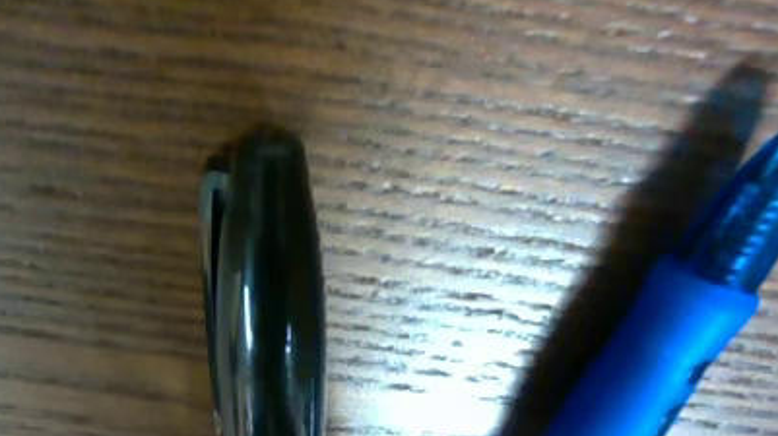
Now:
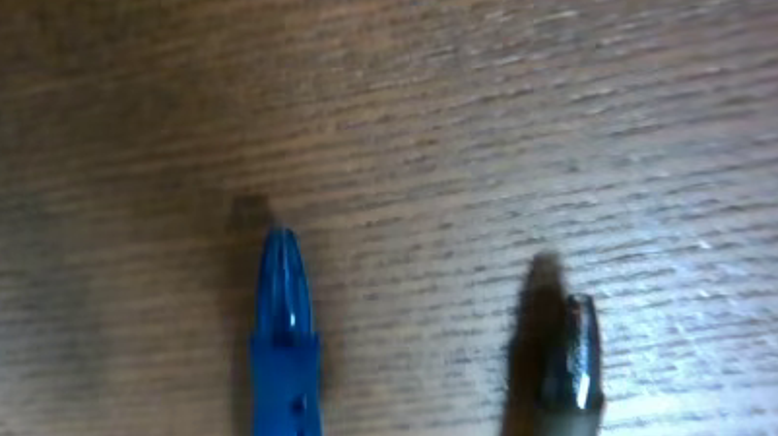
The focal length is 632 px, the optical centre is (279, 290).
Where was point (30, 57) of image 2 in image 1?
out of view
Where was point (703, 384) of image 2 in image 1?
out of view
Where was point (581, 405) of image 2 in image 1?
out of view
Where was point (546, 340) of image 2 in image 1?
out of view
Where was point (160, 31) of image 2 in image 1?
out of view
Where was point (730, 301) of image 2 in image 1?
out of view
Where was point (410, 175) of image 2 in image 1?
out of view
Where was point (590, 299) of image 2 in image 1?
out of view
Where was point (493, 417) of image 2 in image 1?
out of view
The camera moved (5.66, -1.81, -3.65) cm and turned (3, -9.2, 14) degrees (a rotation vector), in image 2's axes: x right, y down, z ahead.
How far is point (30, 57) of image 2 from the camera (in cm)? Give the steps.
In image 1: out of view, so can't triangulate
Estimated depth ~ 8.8 cm
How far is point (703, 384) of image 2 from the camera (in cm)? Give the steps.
In image 1: out of view, so can't triangulate
Estimated depth ~ 10.8 cm
